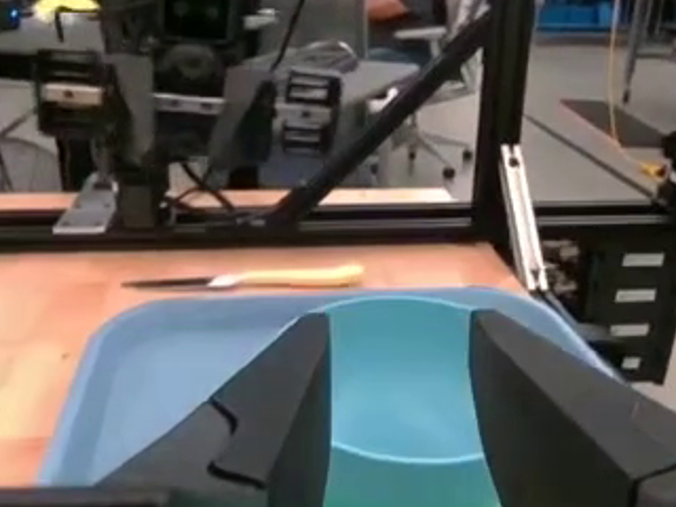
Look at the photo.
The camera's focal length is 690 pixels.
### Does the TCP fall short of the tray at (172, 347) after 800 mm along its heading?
No.

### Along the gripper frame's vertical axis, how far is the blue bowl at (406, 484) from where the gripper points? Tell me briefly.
It's 157 mm down.

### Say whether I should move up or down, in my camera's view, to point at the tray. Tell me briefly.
Needs to go down.

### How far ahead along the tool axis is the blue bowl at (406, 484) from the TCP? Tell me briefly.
Roughly 142 mm ahead of the tips.

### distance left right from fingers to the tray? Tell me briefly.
About 133 mm to the left, I think.

